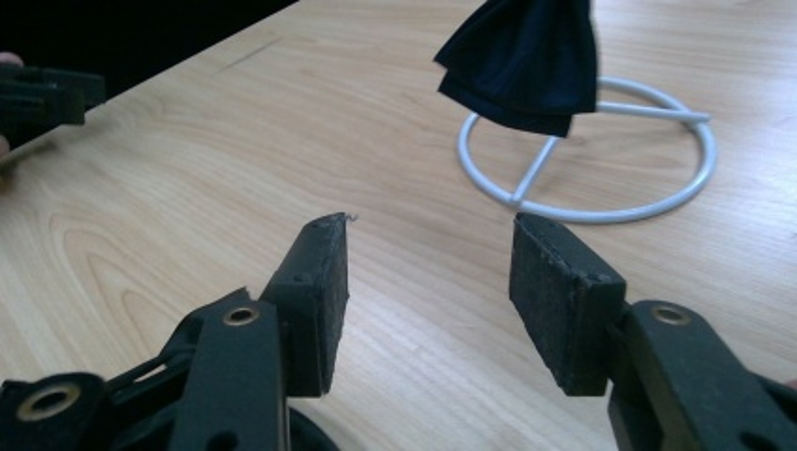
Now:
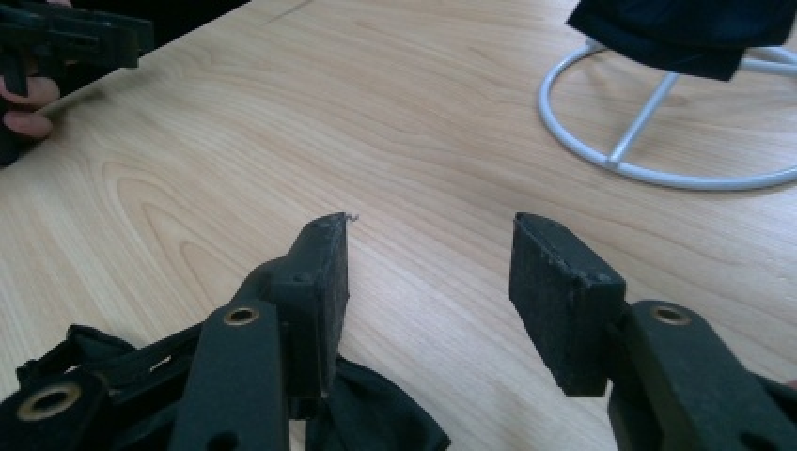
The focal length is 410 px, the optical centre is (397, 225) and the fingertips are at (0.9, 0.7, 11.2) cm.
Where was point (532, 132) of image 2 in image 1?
[451, 173]
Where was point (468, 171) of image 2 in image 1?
[392, 213]
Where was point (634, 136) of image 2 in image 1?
[535, 175]
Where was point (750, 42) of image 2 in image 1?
[573, 110]
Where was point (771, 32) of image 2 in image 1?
[583, 104]
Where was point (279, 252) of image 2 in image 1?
[215, 296]
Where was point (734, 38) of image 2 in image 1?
[560, 107]
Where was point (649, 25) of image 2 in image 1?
[497, 95]
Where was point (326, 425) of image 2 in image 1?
out of view
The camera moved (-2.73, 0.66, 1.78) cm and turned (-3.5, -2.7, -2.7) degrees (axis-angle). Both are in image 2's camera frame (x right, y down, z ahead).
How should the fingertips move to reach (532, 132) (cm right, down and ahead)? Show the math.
Match in image 1: (451, 173)
Lens distortion: small
Without the rotation = (451, 173) rotated by (3.5, 2.7, 2.7) degrees = (474, 150)
Disparity in x = 474 - 532 = -58 px
Pixels from centre = 474 - 397 = 77 px
Depth = (focal length × move right - pixels from centre × move ahead) / disparity = (410 × (-2.73) - 77 × 1.78) / (-58) = (-1119.3 - 137.06) / (-58) = -1256.36 / (-58) = 21.7 cm
Right of the camera = (x - centre x) × depth / focal length = (532 - 397) × 21.7 / 410 = 7.1 cm
Down from the camera = (y - centre y) × depth / focal length = (132 - 225) × 21.7 / 410 = -4.9 cm
Offset = (right, down, depth) - fingertips = (7.1, -4.9, 21.7) - (0.9, 0.7, 11.2) = (6.2, -5.6, 10.5) cm
Is that point where the fingertips would close? no
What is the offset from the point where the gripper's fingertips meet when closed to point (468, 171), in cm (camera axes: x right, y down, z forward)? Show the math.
Match in image 1: (392, 213)
Lens distortion: small
Without the rotation = (392, 213) rotated by (3.5, 2.7, 2.7) degrees = (413, 188)
Disparity in x = 413 - 468 = -55 px
Pixels from centre = 413 - 397 = 16 px
Depth = (focal length × move right - pixels from centre × move ahead) / disparity = (410 × (-2.73) - 16 × 1.78) / (-55) = (-1119.3 - 28.48) / (-55) = -1147.78 / (-55) = 20.9 cm
Right of the camera = (x - centre x) × depth / focal length = (468 - 397) × 20.9 / 410 = 3.6 cm
Down from the camera = (y - centre y) × depth / focal length = (171 - 225) × 20.9 / 410 = -2.8 cm
Offset = (right, down, depth) - fingertips = (3.6, -2.8, 20.9) - (0.9, 0.7, 11.2) = (2.7, -3.5, 9.7) cm
Is that point where the fingertips would close? no
